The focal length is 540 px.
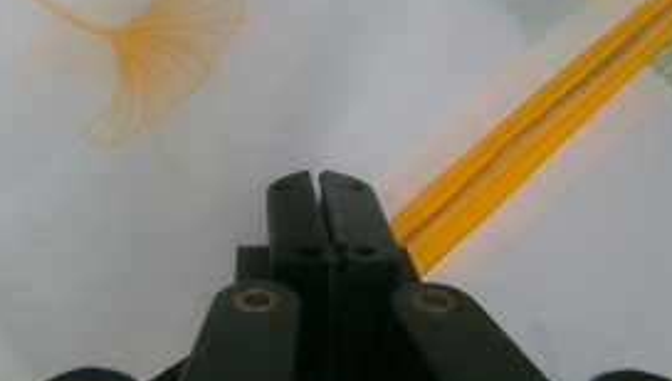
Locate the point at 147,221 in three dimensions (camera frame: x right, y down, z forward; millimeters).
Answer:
(-42, 7, 115)

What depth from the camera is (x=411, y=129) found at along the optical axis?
0.415 ft

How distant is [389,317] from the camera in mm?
74

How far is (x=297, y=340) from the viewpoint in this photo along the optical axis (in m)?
0.066

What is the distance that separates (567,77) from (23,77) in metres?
0.129

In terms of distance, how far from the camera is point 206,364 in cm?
5.9

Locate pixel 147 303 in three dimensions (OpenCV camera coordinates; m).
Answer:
(-0.040, 0.024, 0.109)

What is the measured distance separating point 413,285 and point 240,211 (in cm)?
5.2

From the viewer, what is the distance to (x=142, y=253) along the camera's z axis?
113mm

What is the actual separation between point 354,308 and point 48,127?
0.286ft

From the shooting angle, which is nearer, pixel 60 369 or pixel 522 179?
pixel 60 369

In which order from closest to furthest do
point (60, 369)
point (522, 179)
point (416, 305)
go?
point (416, 305) → point (60, 369) → point (522, 179)

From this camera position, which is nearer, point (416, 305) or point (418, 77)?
point (416, 305)

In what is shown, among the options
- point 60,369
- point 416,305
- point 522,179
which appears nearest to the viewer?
point 416,305

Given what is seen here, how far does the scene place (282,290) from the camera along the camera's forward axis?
0.074 meters

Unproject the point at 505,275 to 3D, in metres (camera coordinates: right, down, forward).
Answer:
(0.036, 0.019, 0.118)

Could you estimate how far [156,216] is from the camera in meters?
0.115

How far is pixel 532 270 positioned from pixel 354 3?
0.247ft

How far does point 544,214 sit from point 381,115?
42mm

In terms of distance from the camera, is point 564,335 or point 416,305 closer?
point 416,305

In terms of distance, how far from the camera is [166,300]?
0.361 feet

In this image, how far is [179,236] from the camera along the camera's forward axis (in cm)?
11.5

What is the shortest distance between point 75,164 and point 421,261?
80mm
